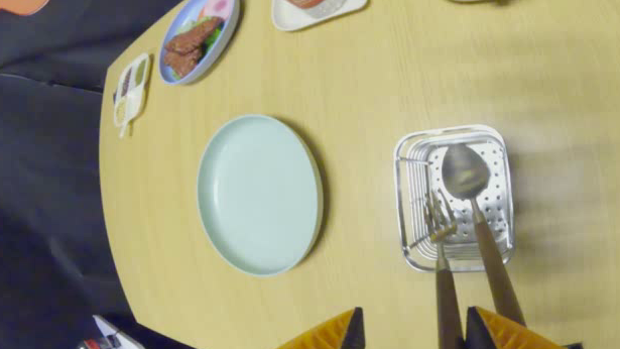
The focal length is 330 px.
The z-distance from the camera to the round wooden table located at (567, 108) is 213 millimeters.
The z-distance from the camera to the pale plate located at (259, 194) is 393 millimeters.
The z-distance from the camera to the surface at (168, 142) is 537 millimeters.
